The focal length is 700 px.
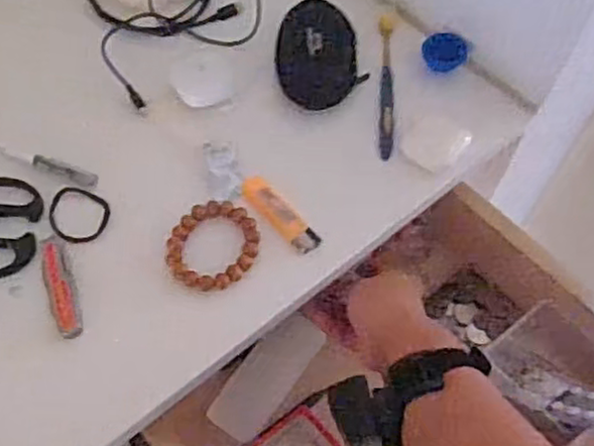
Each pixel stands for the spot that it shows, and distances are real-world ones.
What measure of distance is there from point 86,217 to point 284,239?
0.166 metres

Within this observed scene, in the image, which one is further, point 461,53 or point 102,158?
point 461,53

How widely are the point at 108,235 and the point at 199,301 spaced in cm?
9.5

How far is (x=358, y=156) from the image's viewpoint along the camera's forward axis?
0.622 m

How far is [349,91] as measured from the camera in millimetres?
669

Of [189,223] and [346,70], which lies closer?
[189,223]

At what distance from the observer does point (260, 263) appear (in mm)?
560

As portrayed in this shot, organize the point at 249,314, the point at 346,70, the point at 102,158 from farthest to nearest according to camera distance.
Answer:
1. the point at 346,70
2. the point at 102,158
3. the point at 249,314

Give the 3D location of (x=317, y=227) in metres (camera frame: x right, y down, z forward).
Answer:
(0.015, 0.006, 0.580)

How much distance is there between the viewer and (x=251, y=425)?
64.9cm

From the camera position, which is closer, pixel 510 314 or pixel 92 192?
pixel 92 192

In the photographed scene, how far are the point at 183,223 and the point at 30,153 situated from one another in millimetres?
153

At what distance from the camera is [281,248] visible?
56.7 centimetres

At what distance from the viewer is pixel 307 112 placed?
65.0 cm

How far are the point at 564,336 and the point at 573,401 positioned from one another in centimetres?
6.4

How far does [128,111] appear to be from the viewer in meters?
0.638

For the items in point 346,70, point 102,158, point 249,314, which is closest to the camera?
point 249,314

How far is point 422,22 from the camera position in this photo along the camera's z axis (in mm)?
728

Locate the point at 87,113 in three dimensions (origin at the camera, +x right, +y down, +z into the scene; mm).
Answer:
(-189, -95, 633)

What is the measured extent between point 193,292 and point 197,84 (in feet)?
0.684

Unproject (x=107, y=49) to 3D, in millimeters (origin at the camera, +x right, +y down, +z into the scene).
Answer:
(-176, -156, 660)

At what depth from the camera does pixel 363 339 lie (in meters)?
0.549

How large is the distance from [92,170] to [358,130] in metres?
0.235
